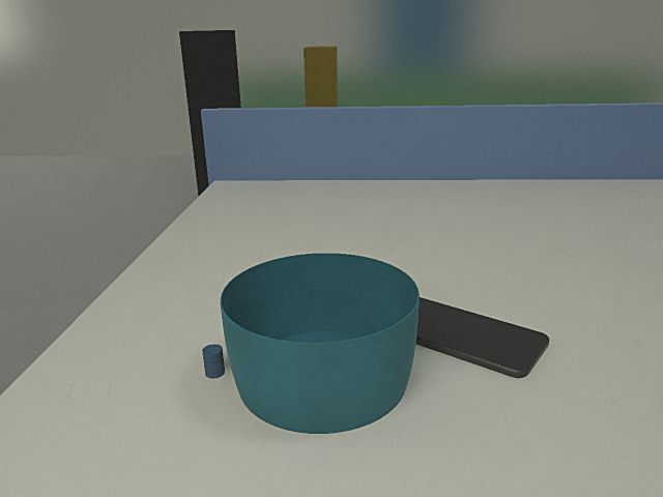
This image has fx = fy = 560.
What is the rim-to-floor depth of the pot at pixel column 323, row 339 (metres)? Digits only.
0.08
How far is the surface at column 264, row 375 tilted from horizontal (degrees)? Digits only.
87
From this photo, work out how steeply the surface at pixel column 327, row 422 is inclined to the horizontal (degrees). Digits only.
79
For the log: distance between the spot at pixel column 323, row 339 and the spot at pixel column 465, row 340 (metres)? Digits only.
0.13
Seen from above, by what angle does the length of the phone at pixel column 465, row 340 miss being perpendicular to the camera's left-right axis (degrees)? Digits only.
53
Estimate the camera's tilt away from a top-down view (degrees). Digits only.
68
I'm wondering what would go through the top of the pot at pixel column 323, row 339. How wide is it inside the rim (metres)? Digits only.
0.15
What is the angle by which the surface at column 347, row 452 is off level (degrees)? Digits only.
0
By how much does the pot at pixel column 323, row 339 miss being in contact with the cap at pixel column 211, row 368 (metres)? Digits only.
0.01
